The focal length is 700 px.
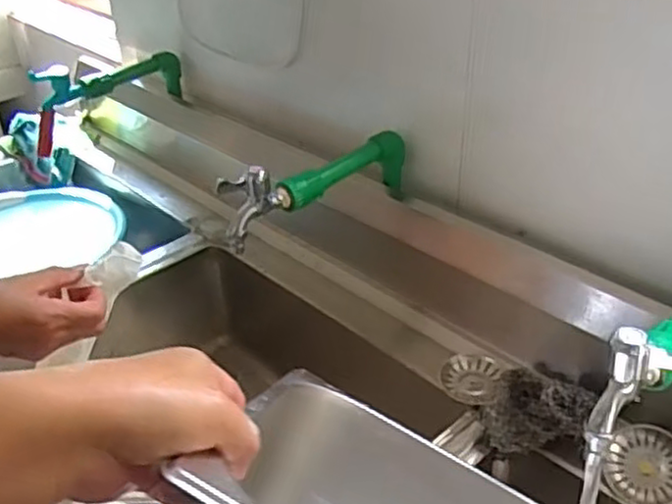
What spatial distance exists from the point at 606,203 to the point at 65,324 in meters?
0.528

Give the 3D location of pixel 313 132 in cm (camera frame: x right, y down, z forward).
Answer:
(-3.2, -17.1, 100.1)

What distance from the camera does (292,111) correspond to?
1.018 m

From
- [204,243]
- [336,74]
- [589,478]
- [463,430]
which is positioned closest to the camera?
[589,478]

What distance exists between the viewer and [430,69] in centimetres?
82.2

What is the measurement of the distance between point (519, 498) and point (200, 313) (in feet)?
1.982

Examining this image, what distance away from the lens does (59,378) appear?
29.4cm

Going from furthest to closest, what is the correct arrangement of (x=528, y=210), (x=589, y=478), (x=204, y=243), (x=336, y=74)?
(x=204, y=243) → (x=336, y=74) → (x=528, y=210) → (x=589, y=478)

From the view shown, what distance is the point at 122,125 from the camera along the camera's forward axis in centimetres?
137.0

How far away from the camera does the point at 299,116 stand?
39.76 inches

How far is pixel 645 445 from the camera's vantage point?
65.0 cm

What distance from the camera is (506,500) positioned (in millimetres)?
576

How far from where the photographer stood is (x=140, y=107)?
48.68 inches

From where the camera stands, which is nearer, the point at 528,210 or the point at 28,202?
the point at 528,210

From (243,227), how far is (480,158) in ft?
0.906

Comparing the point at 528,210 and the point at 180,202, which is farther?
the point at 180,202

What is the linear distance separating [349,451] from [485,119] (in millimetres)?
395

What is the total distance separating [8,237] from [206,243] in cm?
38.1

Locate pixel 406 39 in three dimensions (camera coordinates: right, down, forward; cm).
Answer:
(8.4, -25.3, 83.4)

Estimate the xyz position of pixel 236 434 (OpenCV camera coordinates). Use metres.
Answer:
(-0.048, 0.089, 0.339)

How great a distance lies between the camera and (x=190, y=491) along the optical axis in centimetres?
30.8

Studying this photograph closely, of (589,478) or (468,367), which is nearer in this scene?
(589,478)

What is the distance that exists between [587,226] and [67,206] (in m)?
0.881
